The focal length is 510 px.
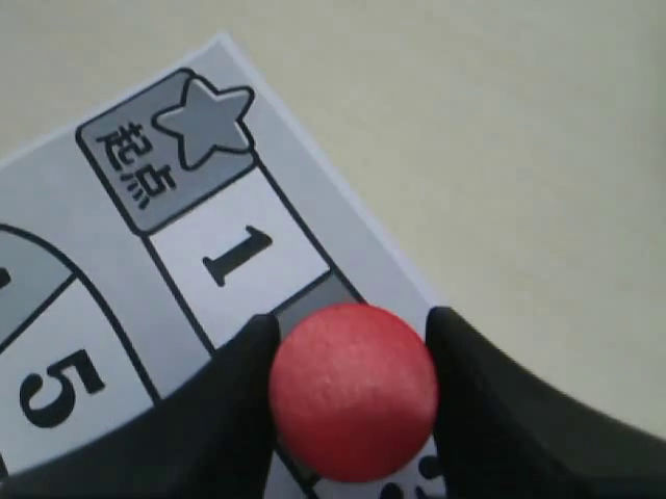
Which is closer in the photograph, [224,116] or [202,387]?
[202,387]

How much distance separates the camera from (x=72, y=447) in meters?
0.146

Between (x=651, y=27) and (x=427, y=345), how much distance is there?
0.568ft

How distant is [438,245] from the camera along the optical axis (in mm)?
168

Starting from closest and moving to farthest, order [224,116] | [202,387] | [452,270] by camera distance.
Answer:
1. [202,387]
2. [452,270]
3. [224,116]

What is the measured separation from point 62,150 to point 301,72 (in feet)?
0.294

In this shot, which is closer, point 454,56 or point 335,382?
point 335,382

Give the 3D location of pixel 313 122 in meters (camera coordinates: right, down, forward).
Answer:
(-0.007, -0.039, 0.185)

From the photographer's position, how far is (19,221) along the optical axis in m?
0.173

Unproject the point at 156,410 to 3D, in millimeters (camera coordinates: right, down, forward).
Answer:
(-26, 27, 76)

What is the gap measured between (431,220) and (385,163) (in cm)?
2.6

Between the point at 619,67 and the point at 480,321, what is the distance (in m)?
0.115

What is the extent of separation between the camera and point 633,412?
148 millimetres

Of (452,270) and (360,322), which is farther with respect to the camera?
(452,270)

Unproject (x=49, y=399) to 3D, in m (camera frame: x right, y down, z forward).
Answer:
(-0.083, 0.050, 0.151)

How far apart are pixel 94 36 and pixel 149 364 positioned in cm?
13.0

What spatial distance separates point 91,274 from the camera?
165 millimetres

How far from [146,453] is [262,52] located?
165mm

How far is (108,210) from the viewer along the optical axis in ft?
0.568

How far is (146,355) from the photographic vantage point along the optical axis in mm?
155

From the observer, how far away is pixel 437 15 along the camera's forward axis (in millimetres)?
205

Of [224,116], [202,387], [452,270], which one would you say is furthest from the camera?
[224,116]

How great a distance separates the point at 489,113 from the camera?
0.187 metres
